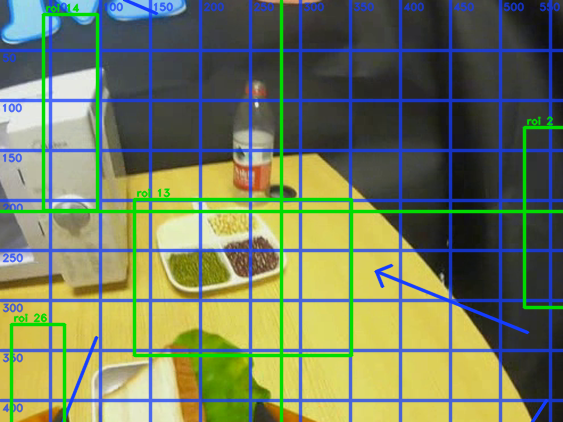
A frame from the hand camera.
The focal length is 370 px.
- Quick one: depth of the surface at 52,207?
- 31.4 centimetres
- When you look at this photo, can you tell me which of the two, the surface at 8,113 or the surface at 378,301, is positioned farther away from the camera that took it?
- the surface at 378,301
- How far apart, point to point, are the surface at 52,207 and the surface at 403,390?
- 42.5 centimetres
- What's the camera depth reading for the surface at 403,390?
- 32.3 centimetres
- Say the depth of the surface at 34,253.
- 36.8 centimetres
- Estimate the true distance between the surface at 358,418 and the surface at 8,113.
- 50.6 centimetres
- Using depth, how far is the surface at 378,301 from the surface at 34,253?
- 43.5 centimetres
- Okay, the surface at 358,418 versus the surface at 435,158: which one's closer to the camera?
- the surface at 358,418
